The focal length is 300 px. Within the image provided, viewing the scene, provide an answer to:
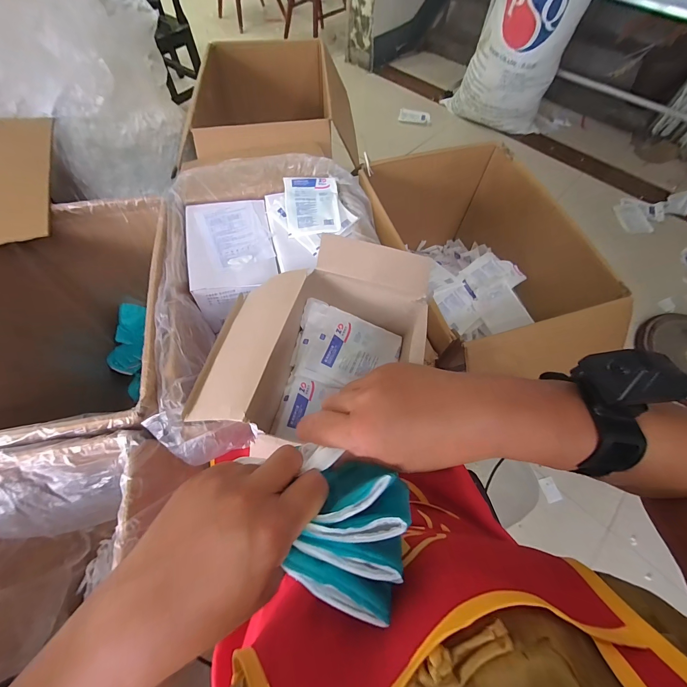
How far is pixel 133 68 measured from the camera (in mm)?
968

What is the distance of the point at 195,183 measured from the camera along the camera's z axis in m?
0.755

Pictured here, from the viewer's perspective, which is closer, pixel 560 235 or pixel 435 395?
pixel 435 395

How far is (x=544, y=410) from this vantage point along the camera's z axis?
195mm

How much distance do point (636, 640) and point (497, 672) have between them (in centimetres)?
8.0

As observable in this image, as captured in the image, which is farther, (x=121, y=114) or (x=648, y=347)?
(x=648, y=347)

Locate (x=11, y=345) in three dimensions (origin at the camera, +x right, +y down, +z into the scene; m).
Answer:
(-0.806, 0.005, 0.734)

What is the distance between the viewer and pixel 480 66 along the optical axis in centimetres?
177.0

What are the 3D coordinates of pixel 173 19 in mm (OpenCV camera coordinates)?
(-837, -1593, 1487)

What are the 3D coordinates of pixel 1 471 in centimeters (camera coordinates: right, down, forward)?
(-53.7, 20.1, 47.5)

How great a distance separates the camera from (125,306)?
3.400ft

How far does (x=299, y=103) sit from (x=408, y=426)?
156.8 cm

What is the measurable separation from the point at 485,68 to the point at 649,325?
5.414 feet

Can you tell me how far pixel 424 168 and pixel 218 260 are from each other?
0.841 m

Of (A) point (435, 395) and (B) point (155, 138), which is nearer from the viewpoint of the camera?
(A) point (435, 395)

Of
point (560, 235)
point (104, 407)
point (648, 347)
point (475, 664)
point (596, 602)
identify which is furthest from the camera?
point (648, 347)

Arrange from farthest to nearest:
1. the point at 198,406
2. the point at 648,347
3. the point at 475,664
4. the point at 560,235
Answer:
the point at 648,347
the point at 560,235
the point at 198,406
the point at 475,664

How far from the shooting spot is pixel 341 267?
482 mm

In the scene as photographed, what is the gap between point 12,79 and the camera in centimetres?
88.6

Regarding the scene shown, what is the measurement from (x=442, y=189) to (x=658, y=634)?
3.976 ft

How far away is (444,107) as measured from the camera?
215.4 centimetres

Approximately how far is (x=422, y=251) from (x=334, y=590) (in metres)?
1.158

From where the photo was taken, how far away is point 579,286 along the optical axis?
29.80 inches
